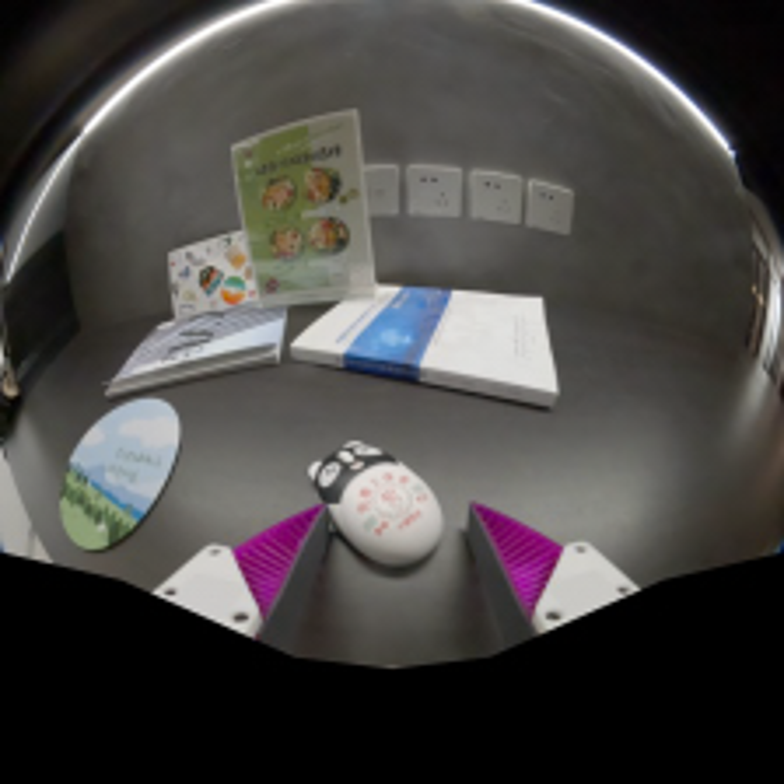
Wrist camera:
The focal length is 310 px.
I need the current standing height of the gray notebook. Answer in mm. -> 26 millimeters
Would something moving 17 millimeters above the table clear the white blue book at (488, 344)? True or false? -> false
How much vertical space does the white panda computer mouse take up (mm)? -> 35 millimeters
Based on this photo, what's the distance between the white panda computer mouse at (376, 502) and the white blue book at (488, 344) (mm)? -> 238 millimeters
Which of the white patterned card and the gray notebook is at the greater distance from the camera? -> the white patterned card
